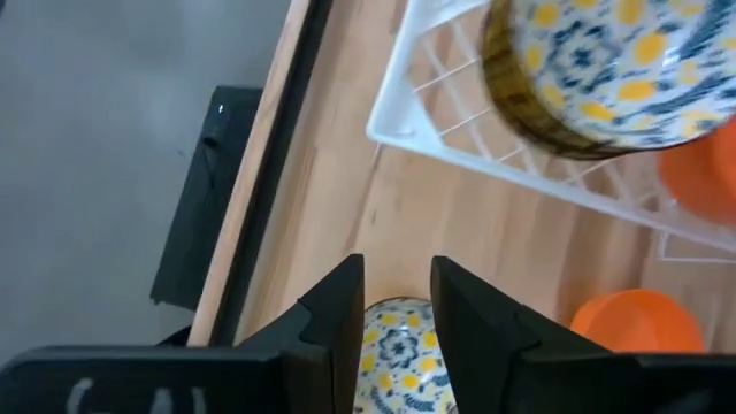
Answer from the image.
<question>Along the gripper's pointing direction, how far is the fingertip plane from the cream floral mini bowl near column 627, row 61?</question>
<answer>Approximately 10.3 centimeters</answer>
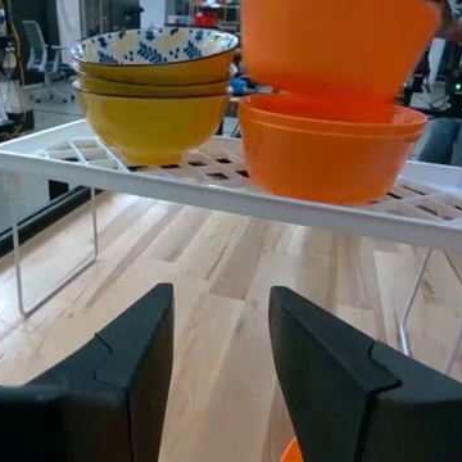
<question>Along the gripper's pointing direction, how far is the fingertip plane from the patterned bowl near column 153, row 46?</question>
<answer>Approximately 24.3 centimeters</answer>
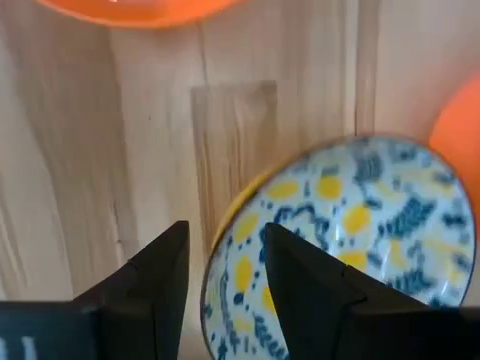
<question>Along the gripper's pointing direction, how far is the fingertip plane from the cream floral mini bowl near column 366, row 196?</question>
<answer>Approximately 4.5 centimeters</answer>
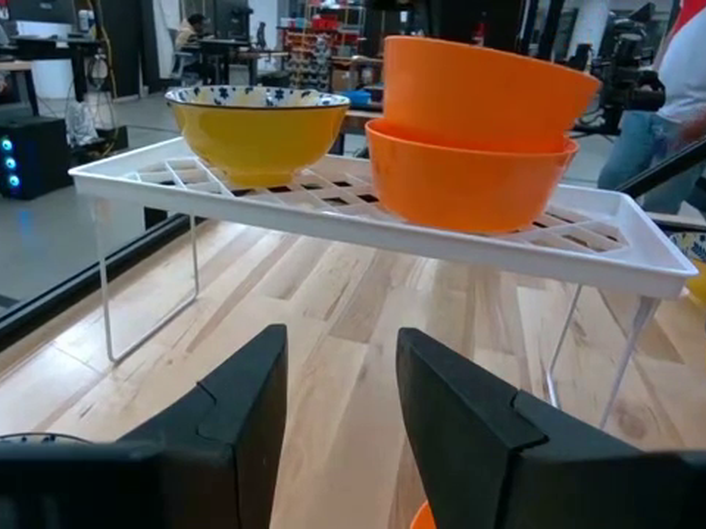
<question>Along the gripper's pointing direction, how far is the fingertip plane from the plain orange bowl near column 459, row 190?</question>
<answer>Approximately 14.3 centimeters</answer>
